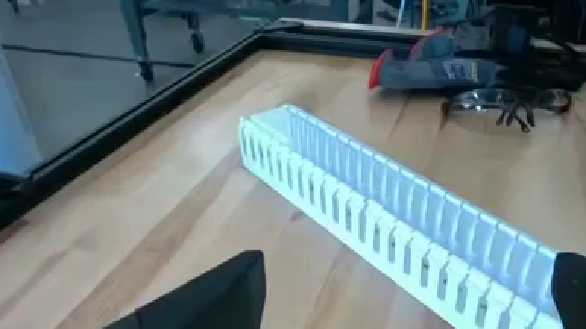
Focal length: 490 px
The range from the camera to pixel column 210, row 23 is 154.4 inches.
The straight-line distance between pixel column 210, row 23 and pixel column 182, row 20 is 13.2 inches.
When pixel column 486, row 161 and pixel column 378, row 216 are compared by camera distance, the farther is pixel column 486, row 161.
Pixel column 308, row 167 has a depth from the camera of 14.7 inches.
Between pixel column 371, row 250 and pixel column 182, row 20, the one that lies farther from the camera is pixel column 182, row 20.
